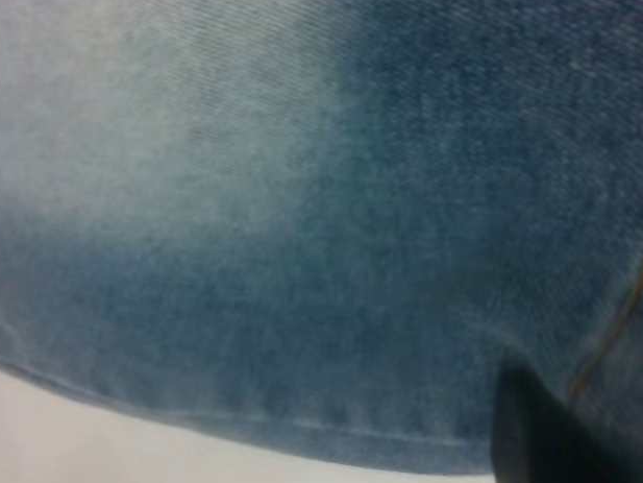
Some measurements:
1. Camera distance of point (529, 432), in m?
about 0.10 m
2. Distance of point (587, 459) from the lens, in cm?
about 9 cm
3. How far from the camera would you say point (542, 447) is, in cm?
about 10 cm
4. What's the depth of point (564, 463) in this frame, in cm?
about 9 cm
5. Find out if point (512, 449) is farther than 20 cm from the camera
no
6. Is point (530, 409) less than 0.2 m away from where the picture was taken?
yes
